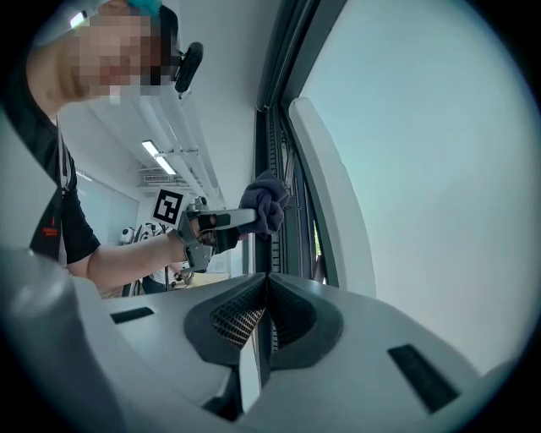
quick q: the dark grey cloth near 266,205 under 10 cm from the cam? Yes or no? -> no
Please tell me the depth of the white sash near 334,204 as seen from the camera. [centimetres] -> 26.2 cm from the camera.
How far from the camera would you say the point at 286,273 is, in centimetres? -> The camera is 23.2 cm from the point at 286,273.
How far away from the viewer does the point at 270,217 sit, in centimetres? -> Estimated at 22.4 cm.
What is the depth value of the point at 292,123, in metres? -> The depth is 0.311 m.
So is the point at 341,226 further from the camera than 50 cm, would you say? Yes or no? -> no
